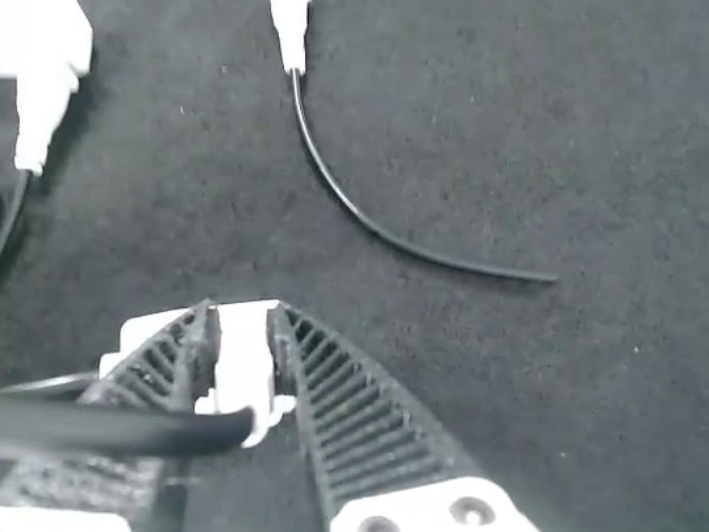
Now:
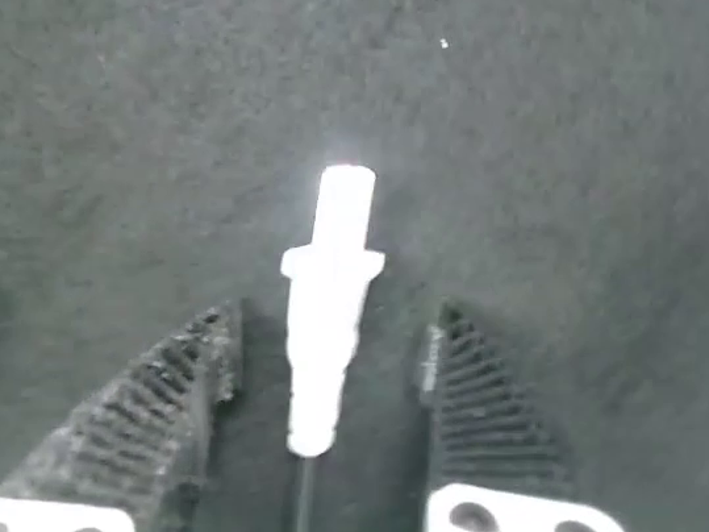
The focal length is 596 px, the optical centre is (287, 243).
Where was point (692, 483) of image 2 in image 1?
[530, 74]
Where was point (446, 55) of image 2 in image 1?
out of view
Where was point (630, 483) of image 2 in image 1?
[492, 77]
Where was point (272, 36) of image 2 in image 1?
out of view
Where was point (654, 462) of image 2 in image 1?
[502, 66]
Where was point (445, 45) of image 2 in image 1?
out of view
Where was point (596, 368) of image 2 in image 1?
[454, 26]
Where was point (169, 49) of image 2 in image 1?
out of view
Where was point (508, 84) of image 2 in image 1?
out of view
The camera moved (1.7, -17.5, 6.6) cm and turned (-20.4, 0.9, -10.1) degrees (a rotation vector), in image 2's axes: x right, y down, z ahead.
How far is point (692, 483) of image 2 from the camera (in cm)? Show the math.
Match in image 1: (530, 74)
Lens distortion: small
With the camera's turn undone = (530, 74) rotated by (20.4, -0.9, 10.1) degrees = (611, -132)
Parallax in y = -132 − 483 = -615 px
Pixels from centre = -132 − 243 = -375 px
Depth = (focal length × move down − pixels from centre × move ahead) ÷ parallax = (596 × (-17.5) − (-375) × 6.6) ÷ (-615) = (-10430 − (-2475)) ÷ (-615) = -7955 ÷ (-615) = 12.9 cm
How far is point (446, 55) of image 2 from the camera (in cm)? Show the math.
Match in image 1: out of view, so can't triangulate
Estimated depth ≈ 12.5 cm
